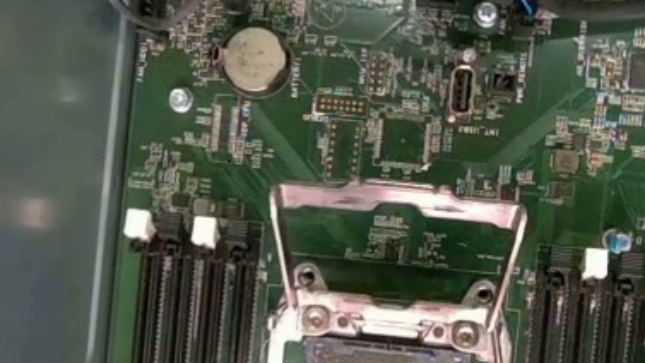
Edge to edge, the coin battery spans 2.3 cm.
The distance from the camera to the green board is 21.1 cm.
